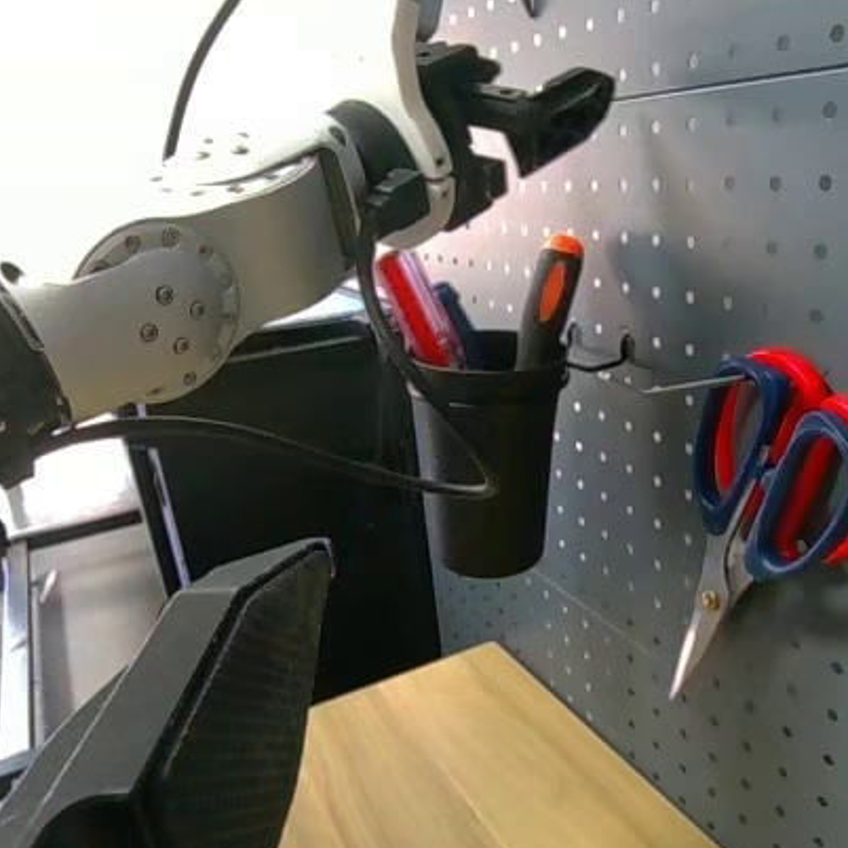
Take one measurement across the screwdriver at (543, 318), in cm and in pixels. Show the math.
Real size ~ 6.2 cm
Edge pixels: (530, 367), (567, 235)
Apparent size = sqrt((567 - 530)**2 + (367 - 235)**2) = 137 px
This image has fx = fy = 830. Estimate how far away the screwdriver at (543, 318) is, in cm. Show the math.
Depth = focal length * real size / apparent size = 830 * 6.2 / 137 = 37.6 cm
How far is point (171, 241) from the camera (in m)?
0.237
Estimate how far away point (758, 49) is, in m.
0.310
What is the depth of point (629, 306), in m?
0.415
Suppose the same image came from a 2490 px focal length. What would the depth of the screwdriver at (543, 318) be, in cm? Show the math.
Depth = focal length * real size / apparent size = 2490 * 6.2 / 137 = 112.7 cm
